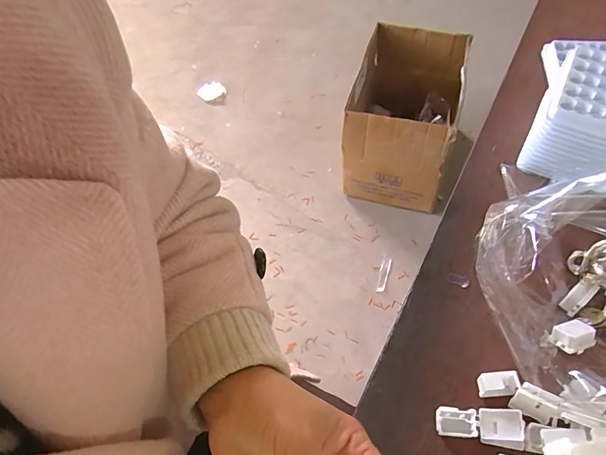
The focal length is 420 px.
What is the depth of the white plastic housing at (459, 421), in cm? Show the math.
Edge pixels: (435, 422), (478, 422)
Actual size ≈ 3.0 cm
Size in the image = 478 − 435 = 43 px
Distance from the camera = focal length × actual size ÷ size in the image = 420 × 3.0 ÷ 43 = 29.3 cm
